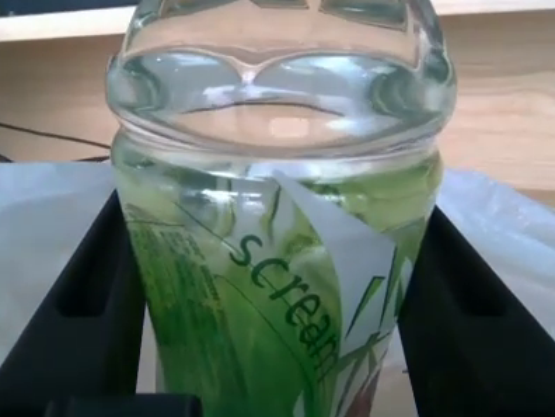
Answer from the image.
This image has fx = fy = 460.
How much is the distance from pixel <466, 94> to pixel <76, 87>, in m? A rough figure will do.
A string stretched from pixel <466, 94> to pixel <76, 87> would measure 0.39 metres.
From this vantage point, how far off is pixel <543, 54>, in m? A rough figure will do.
Looking through the camera, pixel <543, 54> is about 0.39 metres away.
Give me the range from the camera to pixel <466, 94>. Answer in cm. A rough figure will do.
The range from the camera to pixel <466, 94> is 42 centimetres.
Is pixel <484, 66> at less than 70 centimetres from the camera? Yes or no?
Yes
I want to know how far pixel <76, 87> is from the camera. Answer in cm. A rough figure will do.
Seen from the camera, pixel <76, 87> lies at a depth of 47 centimetres.
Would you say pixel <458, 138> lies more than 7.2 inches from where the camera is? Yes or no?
Yes
